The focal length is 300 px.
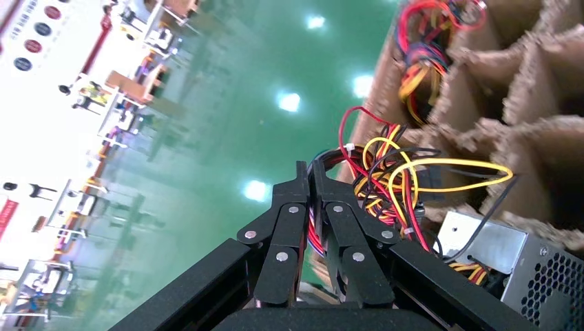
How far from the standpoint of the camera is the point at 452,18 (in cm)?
33.9

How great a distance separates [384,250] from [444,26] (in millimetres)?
354

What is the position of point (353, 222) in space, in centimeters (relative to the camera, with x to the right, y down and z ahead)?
(2.3, 2.0, 11.5)

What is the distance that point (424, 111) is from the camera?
38.8 cm

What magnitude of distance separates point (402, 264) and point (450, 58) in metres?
0.319

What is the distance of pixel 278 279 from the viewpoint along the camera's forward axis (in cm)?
8.6

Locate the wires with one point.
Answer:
[386, 187]

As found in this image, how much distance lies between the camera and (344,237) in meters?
0.104

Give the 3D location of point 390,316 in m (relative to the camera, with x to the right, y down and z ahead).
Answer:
(0.023, 0.034, 0.068)

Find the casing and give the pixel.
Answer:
[514,259]

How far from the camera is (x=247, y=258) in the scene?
99 millimetres

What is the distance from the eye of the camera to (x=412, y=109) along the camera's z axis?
383 millimetres

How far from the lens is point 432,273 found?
0.090 meters

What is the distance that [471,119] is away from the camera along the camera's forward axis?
1.084ft
